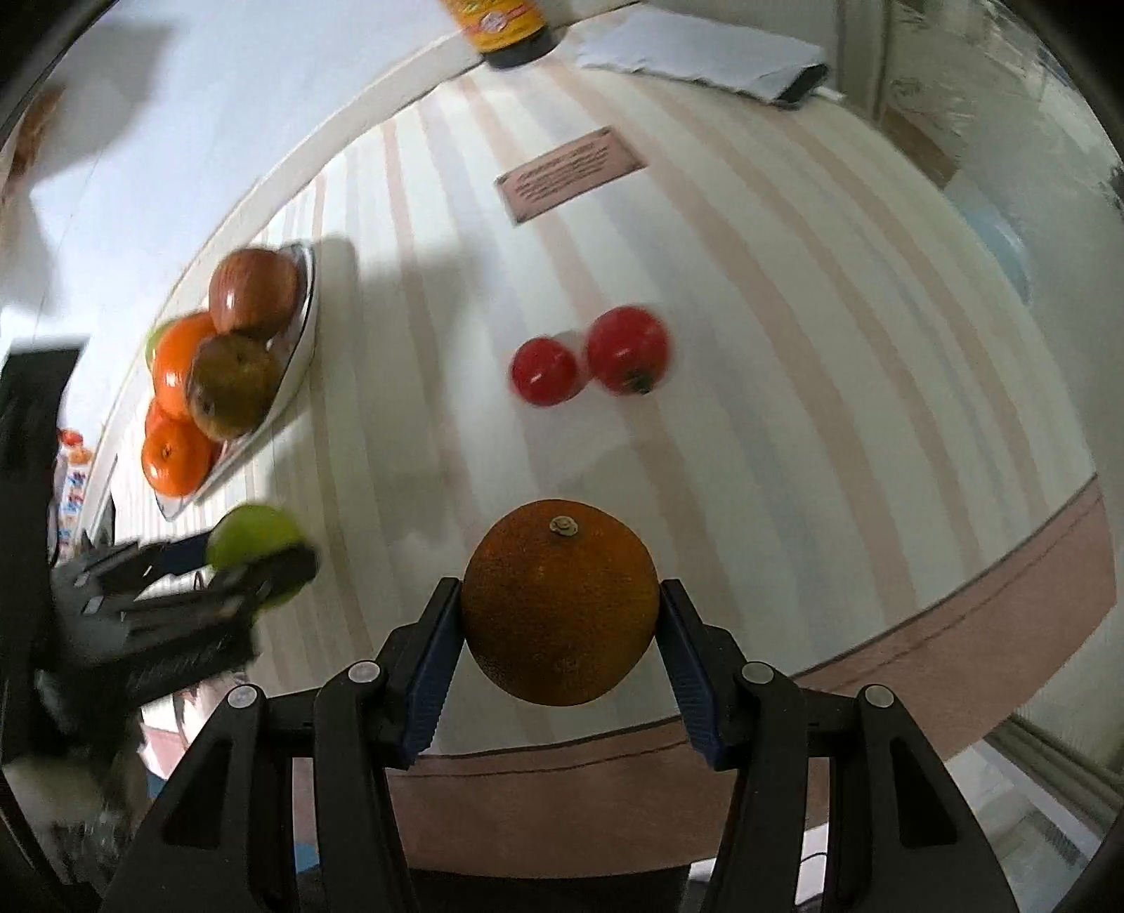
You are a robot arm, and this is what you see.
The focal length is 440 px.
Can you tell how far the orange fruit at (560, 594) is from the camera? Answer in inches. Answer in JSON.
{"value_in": 3.6}

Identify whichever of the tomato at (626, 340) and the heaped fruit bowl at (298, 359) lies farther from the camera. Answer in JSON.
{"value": "heaped fruit bowl"}

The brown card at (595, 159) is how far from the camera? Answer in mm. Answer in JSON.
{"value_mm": 183}

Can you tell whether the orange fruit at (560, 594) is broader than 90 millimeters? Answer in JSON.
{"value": false}

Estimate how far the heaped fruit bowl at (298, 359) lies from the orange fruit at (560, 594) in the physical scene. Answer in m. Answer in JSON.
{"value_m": 0.206}

